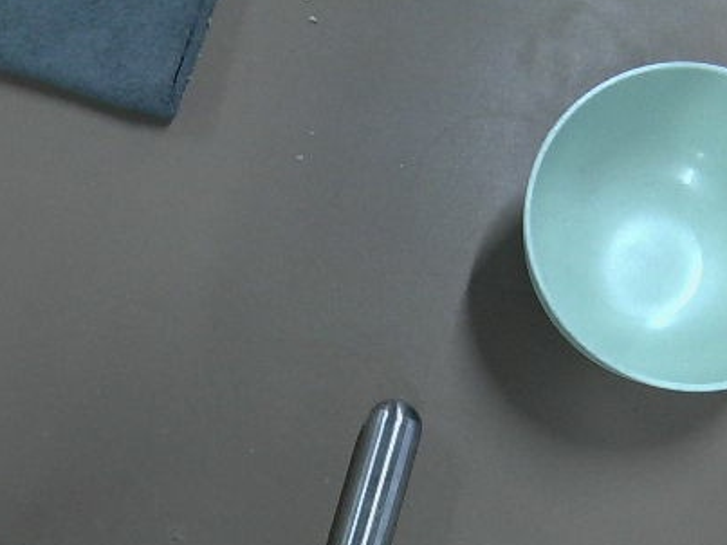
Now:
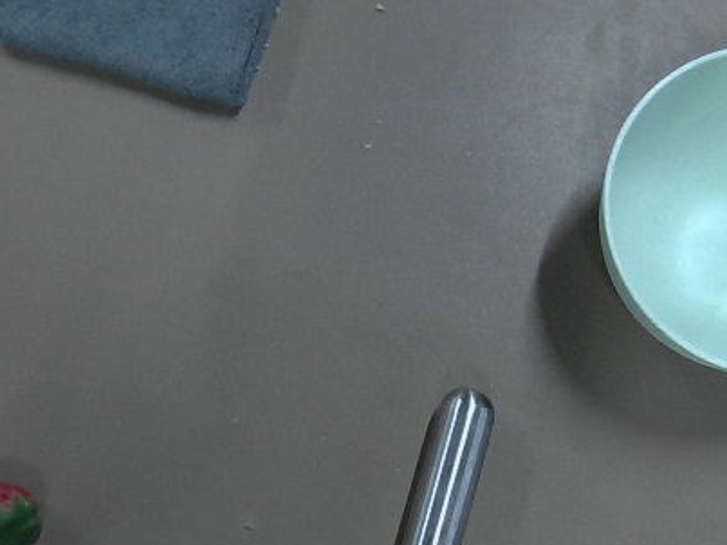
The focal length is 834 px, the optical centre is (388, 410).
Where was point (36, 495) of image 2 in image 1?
out of view
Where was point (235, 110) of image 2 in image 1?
[166, 121]
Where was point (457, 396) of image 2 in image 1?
[384, 408]
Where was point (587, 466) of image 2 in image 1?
[515, 477]
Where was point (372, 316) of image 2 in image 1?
[303, 327]
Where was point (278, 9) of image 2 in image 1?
[211, 20]
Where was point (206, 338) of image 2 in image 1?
[135, 349]
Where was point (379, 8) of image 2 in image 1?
[312, 19]
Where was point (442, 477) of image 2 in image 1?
[369, 489]
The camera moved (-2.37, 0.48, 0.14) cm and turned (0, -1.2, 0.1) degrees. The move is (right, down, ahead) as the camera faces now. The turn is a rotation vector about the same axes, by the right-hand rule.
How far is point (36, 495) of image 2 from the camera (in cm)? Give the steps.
In image 1: out of view, so can't triangulate
Depth ≈ 36.5 cm
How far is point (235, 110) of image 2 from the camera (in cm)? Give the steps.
In image 1: (166, 121)
Lens distortion: small
Without the rotation = (166, 121) rotated by (0, 1.2, -0.1) degrees = (184, 123)
Shift in x = 184 - 235 = -51 px
Pixels from centre = 184 - 388 = -204 px
Depth = (focal length × move right - pixels from centre × move ahead) / shift = (834 × (-2.37) - (-204) × 0.14) / (-51) = (-1976.58 - (-28.56)) / (-51) = -1948.02 / (-51) = 38.2 cm
